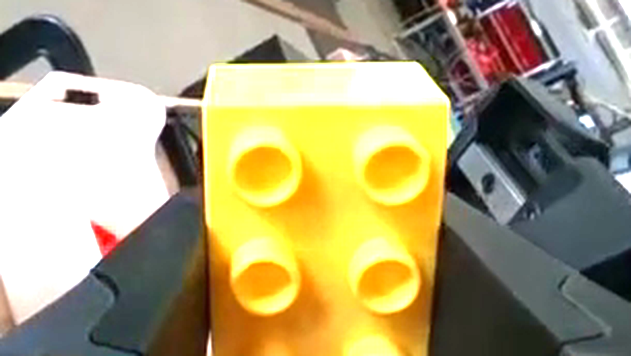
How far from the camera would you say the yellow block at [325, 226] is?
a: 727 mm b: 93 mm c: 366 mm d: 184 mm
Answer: b
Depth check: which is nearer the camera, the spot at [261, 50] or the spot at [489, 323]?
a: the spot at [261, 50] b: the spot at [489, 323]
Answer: b
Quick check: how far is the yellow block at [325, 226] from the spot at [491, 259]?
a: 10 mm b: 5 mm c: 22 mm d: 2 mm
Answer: c
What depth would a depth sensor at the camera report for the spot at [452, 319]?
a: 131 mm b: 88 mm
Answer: b
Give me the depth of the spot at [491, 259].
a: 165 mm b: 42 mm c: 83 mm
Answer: c
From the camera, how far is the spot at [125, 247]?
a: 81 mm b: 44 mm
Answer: a
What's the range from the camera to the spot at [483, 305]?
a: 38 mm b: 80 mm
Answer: b
